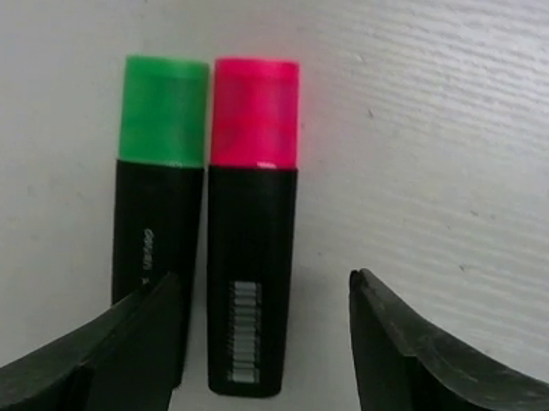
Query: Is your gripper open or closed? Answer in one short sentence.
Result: My gripper is open.
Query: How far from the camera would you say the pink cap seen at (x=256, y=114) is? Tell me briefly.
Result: That's 16.4 cm.
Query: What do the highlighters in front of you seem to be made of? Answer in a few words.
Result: Smooth plastic
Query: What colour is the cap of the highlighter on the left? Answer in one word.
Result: Green
